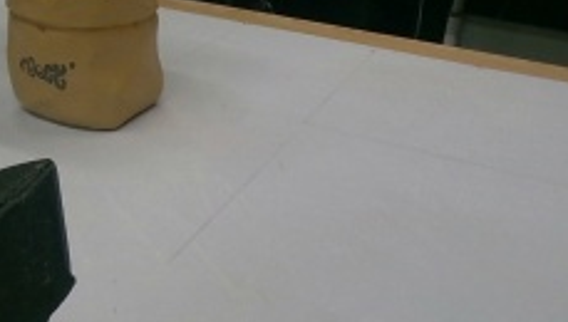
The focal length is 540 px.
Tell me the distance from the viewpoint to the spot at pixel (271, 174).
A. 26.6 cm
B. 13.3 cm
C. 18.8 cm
A
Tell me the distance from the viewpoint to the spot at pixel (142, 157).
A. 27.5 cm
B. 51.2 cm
A
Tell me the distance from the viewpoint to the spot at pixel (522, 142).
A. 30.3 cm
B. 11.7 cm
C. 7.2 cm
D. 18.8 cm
A
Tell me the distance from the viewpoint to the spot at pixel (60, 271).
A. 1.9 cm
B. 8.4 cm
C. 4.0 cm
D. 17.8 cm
B
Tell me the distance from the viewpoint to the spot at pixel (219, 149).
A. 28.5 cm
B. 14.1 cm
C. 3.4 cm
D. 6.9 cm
A
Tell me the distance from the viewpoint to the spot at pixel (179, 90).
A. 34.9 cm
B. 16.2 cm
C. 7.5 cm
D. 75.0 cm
A
